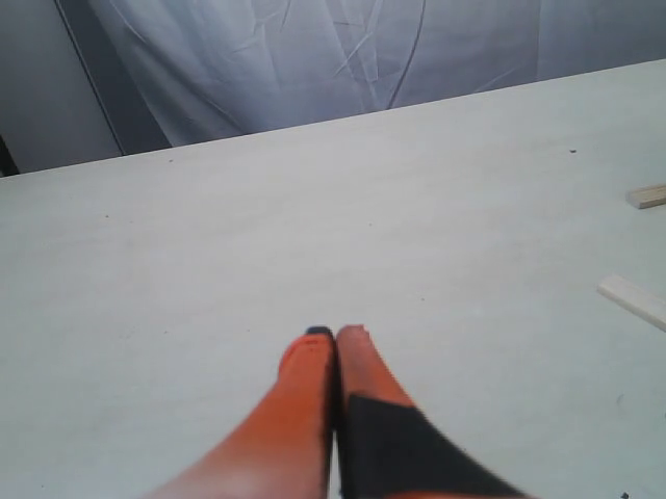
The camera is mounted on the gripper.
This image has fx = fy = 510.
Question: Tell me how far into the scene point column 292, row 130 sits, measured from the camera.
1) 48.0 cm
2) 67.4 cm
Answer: 2

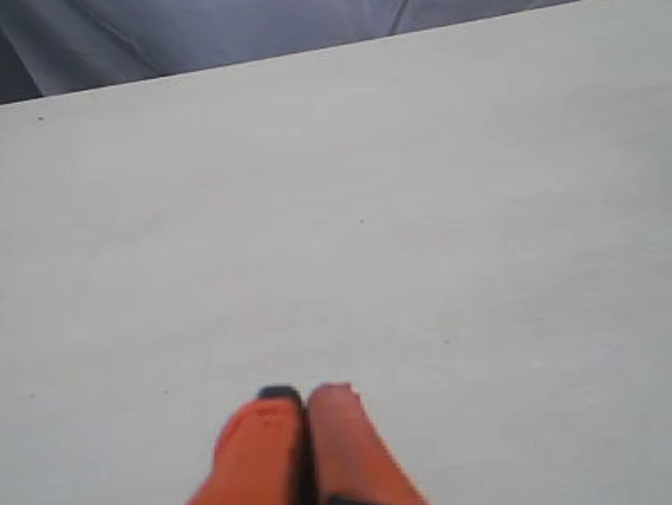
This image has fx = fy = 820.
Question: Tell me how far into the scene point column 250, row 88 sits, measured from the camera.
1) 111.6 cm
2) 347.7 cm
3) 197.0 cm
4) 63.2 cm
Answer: 4

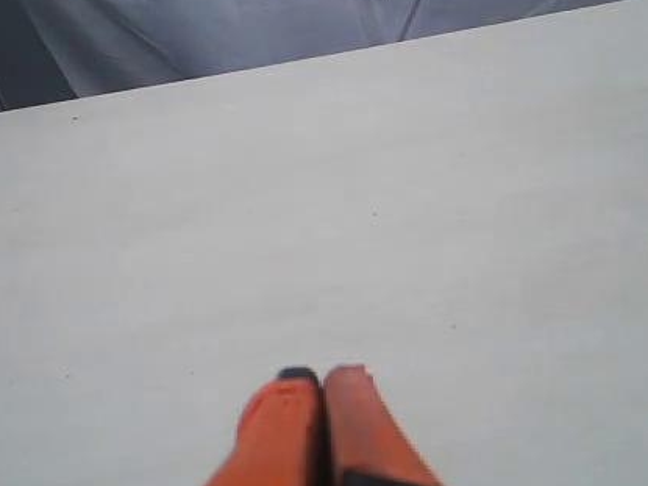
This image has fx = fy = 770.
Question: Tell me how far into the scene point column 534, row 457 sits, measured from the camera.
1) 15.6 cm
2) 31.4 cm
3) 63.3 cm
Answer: 2

